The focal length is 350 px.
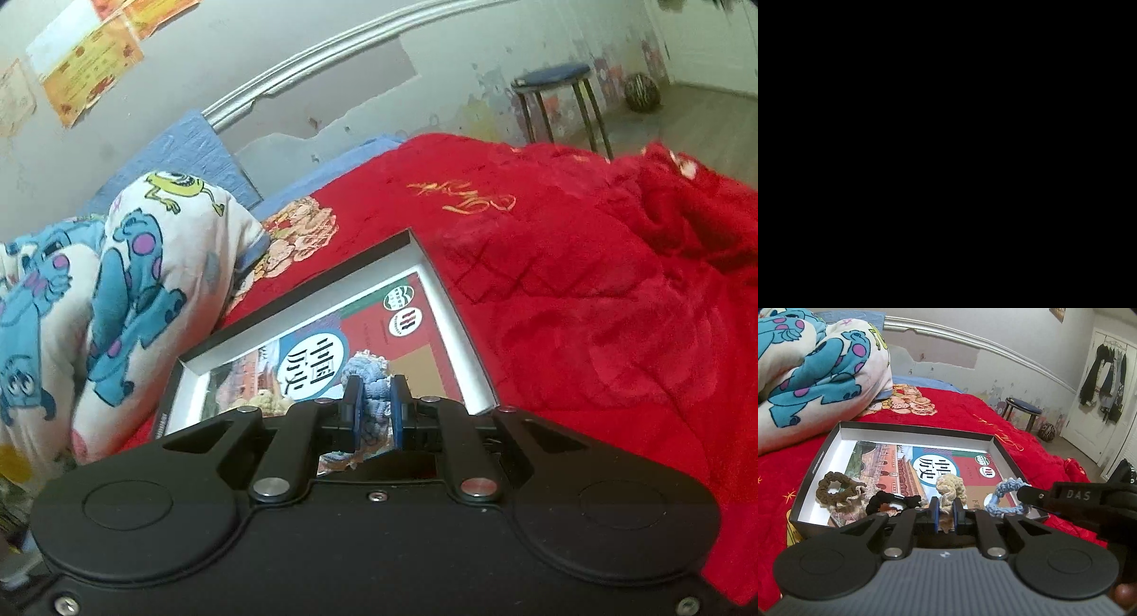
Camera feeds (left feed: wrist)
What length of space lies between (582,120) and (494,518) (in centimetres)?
186.4

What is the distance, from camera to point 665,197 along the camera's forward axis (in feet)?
0.66

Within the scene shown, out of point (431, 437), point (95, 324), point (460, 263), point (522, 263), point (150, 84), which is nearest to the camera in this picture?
point (431, 437)

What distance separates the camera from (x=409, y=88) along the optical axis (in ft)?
3.59

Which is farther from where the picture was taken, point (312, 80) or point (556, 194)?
point (312, 80)

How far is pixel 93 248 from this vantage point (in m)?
0.46

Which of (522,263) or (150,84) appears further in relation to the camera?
(150,84)

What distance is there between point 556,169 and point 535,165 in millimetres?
40

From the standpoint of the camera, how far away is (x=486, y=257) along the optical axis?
0.927 ft

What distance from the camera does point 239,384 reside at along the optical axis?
0.33 meters

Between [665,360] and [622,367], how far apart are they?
0.03 m

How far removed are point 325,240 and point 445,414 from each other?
17.03 inches

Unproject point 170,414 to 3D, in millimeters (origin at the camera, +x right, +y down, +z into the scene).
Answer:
(-227, 127, 325)

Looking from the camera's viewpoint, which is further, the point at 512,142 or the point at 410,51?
the point at 512,142

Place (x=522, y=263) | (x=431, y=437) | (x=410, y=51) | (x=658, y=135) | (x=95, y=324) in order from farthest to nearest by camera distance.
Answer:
(x=658, y=135) → (x=410, y=51) → (x=95, y=324) → (x=522, y=263) → (x=431, y=437)

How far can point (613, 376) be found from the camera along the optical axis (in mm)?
166

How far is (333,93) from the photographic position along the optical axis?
1026mm

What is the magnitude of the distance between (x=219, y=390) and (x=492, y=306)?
0.29 m

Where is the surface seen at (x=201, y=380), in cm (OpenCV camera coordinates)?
(-20.7, 9.7, 37.2)

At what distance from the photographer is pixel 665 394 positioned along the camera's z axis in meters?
0.14

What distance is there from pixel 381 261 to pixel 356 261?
0.03 meters

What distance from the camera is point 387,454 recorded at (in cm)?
15.1

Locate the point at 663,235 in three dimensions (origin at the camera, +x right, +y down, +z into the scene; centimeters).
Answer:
(21.8, -4.7, 20.0)
